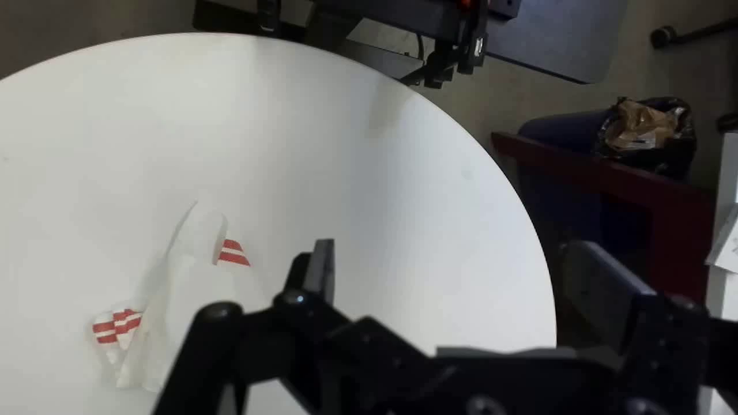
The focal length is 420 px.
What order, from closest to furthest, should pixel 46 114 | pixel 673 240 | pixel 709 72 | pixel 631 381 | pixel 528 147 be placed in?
pixel 631 381, pixel 46 114, pixel 673 240, pixel 528 147, pixel 709 72

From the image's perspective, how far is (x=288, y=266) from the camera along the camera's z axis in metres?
0.525

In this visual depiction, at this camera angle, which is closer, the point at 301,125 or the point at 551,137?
the point at 301,125

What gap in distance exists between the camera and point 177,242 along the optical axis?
0.481 meters

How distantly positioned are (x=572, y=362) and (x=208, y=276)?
0.435 m

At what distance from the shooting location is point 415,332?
58.3 cm

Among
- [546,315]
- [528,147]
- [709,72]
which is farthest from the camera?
[709,72]

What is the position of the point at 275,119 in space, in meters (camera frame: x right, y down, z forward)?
(-0.111, -0.104, 0.490)

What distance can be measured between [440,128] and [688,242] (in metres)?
0.574

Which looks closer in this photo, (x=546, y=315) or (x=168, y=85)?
(x=168, y=85)

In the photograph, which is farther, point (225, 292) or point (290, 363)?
point (225, 292)

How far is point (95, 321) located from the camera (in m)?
0.488

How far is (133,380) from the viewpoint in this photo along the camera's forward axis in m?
0.478

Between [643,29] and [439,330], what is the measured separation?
4.950 ft

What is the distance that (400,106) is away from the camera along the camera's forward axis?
20.37 inches

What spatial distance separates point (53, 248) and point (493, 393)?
0.538 m

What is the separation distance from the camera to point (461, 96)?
140.2cm

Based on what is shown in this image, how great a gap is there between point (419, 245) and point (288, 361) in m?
0.452

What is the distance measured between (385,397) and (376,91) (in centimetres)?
46.3

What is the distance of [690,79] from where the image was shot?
156.7 cm

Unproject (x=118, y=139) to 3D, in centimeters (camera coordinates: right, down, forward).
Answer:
(-27.5, -7.6, 46.1)

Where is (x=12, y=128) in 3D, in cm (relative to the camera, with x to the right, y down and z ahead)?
(-37.2, -8.4, 43.9)

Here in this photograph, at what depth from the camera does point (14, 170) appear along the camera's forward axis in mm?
446
